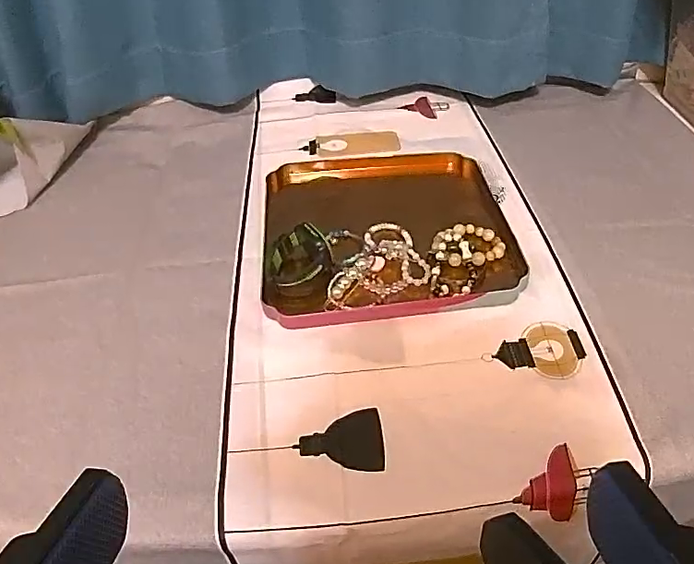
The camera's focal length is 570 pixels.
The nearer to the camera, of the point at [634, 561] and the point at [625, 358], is the point at [634, 561].
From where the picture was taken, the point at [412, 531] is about 14.7 inches away.
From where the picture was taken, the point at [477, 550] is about 15.8 inches away.
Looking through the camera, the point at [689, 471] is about 14.7 inches away.
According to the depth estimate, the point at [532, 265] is 21.7 inches from the camera.
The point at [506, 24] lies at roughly 28.0 inches from the camera.
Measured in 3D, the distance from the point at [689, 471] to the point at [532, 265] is 10.2 inches.
